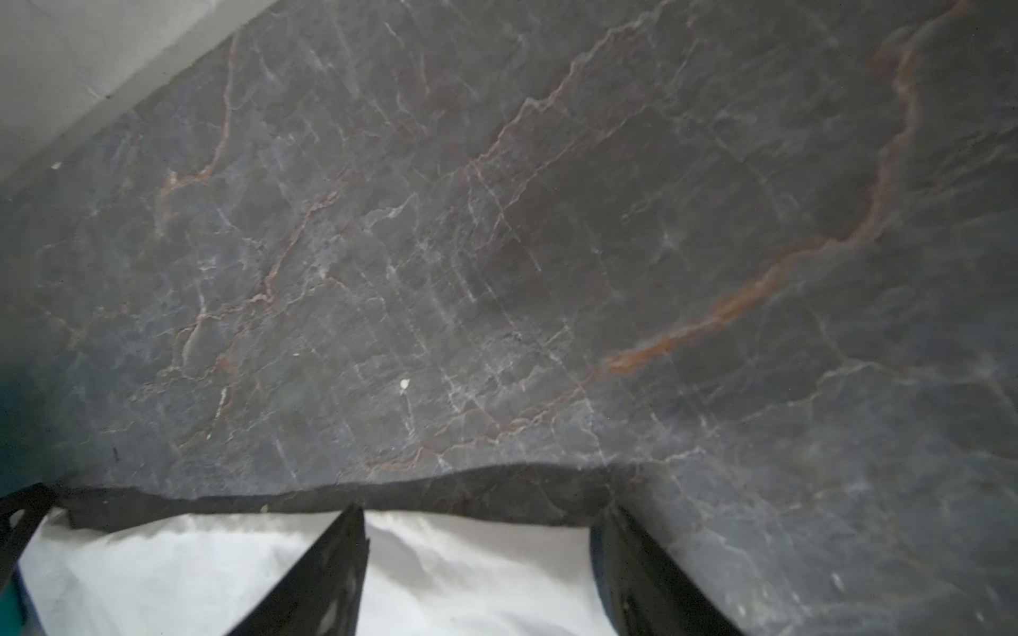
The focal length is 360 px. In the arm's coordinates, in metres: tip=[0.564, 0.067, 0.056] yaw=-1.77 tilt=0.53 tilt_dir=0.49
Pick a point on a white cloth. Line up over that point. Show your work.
White cloth: at (171, 577)
Going straight down, the gripper lands at: (521, 456)
Offset right in the picture: about -0.206 m
Offset up in the picture: about -0.097 m
Picture right, in the arm's axes = (cos(yaw), sin(yaw)) = (cos(-1.77), sin(-1.77)) = (-0.198, -0.980)
Picture up, in the arm's axes = (-sin(yaw), cos(yaw)) = (0.980, -0.198)
Move = offset right * picture right + offset up * picture up = -0.206 * (-0.198, -0.980) + (-0.097) * (0.980, -0.198) = (-0.054, 0.221) m
Goal = tip + move = (0.564, 0.067) + (-0.054, 0.221) = (0.510, 0.288) m
Length of the move = sqrt((-0.054)^2 + 0.221^2) = 0.228 m
Lined up before moving (within 0.02 m)? 0.228 >= 0.02, so no
